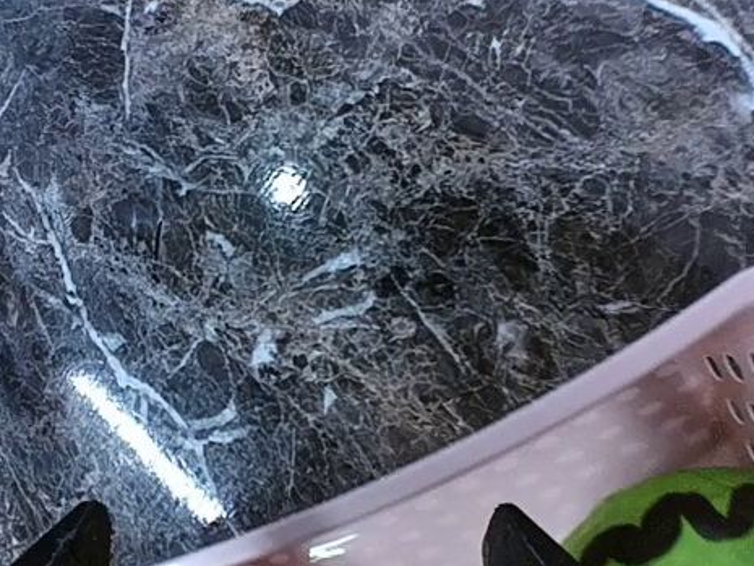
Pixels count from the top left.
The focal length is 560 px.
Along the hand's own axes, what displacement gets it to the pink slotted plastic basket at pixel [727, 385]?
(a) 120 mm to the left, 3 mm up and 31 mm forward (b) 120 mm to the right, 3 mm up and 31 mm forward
b
